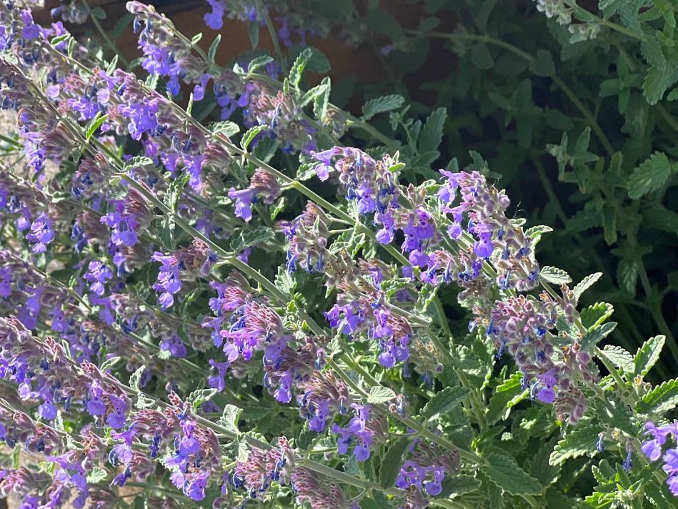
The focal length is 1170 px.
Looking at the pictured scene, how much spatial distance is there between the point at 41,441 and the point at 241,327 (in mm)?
279

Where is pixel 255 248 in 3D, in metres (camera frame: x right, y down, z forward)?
(-0.11, -0.01, 1.57)

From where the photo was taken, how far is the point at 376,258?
135 cm

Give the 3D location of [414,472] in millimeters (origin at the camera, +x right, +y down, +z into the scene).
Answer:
(75, 218, 1179)

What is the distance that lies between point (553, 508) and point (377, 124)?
0.77 m

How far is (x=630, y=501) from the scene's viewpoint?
1.16 m

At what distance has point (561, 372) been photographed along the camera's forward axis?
1042 millimetres

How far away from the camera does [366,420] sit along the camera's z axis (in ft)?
3.66

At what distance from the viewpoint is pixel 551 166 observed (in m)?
2.00

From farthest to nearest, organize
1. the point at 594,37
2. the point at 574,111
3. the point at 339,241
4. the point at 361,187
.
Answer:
the point at 574,111, the point at 594,37, the point at 339,241, the point at 361,187

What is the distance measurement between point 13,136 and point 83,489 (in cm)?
57

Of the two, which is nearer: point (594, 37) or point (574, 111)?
point (594, 37)

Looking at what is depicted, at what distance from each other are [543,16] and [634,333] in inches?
23.0

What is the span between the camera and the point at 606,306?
1.19 meters

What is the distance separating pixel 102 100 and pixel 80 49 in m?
0.21

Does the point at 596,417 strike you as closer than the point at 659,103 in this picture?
Yes

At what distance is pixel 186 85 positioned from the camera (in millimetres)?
1771

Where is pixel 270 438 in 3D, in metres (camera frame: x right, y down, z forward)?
(-0.09, 0.25, 1.58)

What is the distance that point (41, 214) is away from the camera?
1.33m

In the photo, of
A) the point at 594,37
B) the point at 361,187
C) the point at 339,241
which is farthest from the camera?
the point at 594,37

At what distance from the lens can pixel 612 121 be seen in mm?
1975

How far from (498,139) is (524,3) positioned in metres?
0.26
